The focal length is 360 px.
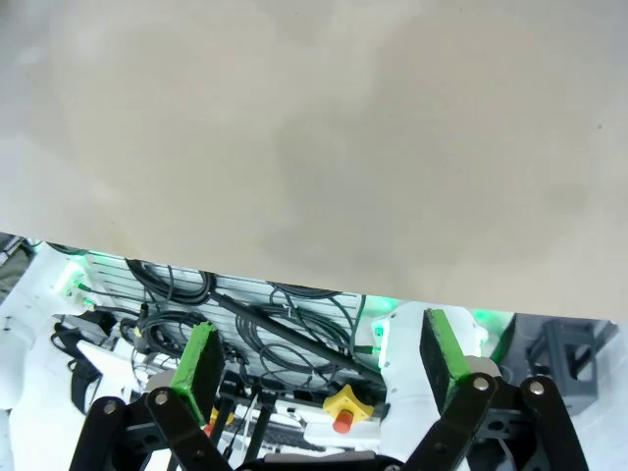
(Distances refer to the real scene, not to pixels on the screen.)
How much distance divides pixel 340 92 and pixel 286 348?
584 millimetres

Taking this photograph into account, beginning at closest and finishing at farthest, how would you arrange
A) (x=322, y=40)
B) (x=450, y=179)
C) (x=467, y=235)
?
(x=322, y=40) < (x=450, y=179) < (x=467, y=235)

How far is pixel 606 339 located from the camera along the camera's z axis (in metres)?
1.370

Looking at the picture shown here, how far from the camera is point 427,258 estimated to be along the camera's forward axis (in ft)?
0.870

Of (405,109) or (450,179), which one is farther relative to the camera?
(450,179)

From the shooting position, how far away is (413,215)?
0.241 metres

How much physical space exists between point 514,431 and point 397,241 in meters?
0.183

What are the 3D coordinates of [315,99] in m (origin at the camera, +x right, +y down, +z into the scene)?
(0.000, -0.087, 0.202)

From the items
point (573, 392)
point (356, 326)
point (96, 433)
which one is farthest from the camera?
point (573, 392)

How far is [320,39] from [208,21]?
0.071 m

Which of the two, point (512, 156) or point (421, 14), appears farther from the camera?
point (512, 156)

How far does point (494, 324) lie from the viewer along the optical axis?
1.621 ft

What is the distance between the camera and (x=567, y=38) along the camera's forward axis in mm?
133

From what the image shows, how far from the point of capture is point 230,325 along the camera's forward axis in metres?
0.700

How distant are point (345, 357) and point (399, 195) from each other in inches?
18.25

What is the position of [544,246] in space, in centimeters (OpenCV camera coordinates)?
(17.2, 0.1, 22.8)

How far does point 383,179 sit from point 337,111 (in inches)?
2.14

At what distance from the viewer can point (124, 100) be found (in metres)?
0.229

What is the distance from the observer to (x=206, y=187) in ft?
0.885

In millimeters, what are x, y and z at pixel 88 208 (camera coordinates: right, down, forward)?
(-243, -39, 327)

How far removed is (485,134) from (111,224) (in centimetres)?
35.3

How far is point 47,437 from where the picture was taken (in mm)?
2083

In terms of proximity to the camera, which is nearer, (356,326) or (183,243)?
(183,243)
